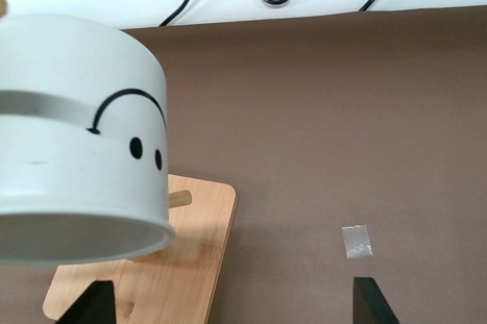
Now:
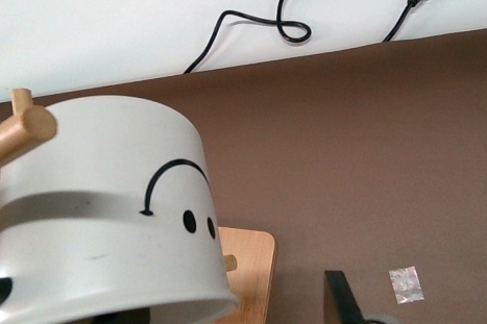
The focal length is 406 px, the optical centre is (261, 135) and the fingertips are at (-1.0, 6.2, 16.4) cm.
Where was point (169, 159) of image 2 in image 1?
[125, 87]
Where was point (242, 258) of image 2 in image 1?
[202, 208]
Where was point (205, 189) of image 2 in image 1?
[160, 123]
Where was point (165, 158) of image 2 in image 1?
[121, 85]
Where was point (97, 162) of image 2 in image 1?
[52, 75]
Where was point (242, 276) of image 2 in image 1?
[201, 224]
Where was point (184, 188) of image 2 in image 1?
[136, 116]
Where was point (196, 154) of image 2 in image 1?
[156, 88]
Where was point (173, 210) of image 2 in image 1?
[121, 135]
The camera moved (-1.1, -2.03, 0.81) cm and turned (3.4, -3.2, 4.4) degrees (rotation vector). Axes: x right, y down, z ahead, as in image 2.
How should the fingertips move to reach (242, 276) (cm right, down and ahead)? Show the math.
In image 1: (201, 224)
Lens distortion: small
With the camera's turn undone = (201, 224) rotated by (-3.4, 3.2, -4.4) degrees = (231, 252)
Shift in y = 252 − 276 = -24 px
Pixels from centre = 252 − 135 = 117 px
Depth = (focal length × move down − pixels from centre × move ahead) ÷ shift = (406 × (-2.03) − 117 × 0.81) ÷ (-24) = (-824.18 − 94.77) ÷ (-24) = -918.95 ÷ (-24) = 38.3 cm
Right of the camera = (x − centre x) × depth ÷ focal length = (242 − 261) × 38.3 ÷ 406 = -1.8 cm
Down from the camera = (y − centre y) × depth ÷ focal length = (276 − 135) × 38.3 ÷ 406 = 13.3 cm
Offset = (right, down, depth) − fingertips = (-1.8, 13.3, 38.3) − (-1.0, 6.2, 16.4) = (-0.8, 7.1, 21.9) cm
If I closed now, would that point be between the fingertips? no
